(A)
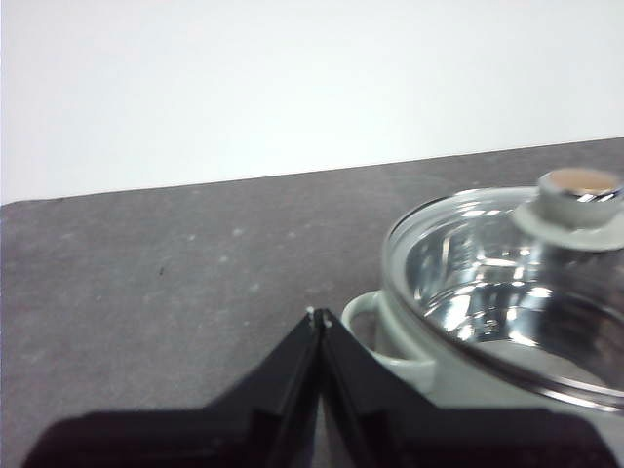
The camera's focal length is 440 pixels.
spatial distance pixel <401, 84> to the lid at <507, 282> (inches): 20
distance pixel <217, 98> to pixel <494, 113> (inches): 20
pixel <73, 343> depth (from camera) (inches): 18
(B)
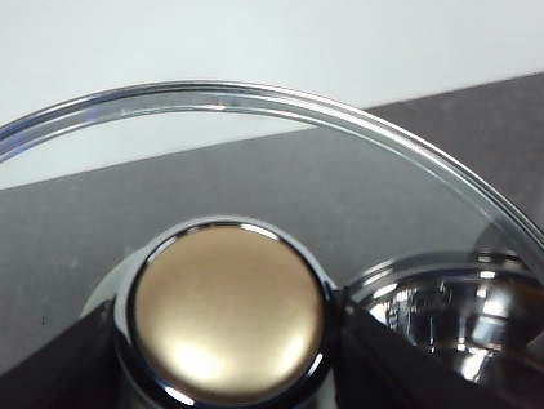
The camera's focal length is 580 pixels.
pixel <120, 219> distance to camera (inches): 29
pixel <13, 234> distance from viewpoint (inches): 29
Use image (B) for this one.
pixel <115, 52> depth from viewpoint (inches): 30
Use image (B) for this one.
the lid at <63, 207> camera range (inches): 30
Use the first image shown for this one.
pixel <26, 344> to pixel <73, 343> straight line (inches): 2
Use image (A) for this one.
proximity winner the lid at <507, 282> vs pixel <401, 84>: lid at <507, 282>
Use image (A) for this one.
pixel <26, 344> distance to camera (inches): 18
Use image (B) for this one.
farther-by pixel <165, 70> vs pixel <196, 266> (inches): 27
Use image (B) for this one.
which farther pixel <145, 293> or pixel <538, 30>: pixel <538, 30>
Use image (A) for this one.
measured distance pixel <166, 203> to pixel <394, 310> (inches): 22
